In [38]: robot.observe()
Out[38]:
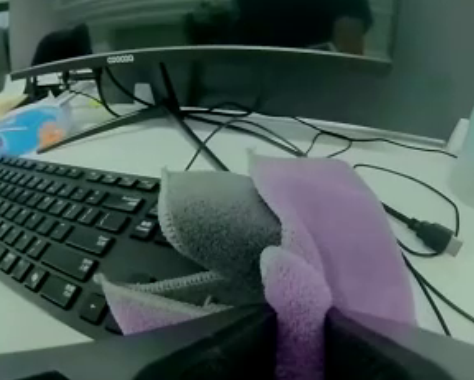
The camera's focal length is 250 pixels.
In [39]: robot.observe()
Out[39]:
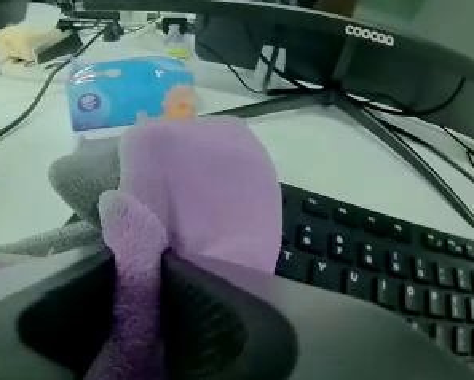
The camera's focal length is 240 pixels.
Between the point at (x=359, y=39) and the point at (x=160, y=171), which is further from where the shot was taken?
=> the point at (x=359, y=39)
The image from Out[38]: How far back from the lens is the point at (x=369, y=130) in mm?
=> 353mm
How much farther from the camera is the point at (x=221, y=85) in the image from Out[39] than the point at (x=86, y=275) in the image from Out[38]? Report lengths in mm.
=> 170mm
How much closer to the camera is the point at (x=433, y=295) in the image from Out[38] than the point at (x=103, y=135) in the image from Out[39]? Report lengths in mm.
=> 77mm
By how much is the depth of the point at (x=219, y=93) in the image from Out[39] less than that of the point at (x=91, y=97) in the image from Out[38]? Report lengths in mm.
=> 226mm
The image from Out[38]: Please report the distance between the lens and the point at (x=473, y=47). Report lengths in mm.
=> 214mm
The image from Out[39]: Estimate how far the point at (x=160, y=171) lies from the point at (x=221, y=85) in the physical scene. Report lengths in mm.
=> 257mm
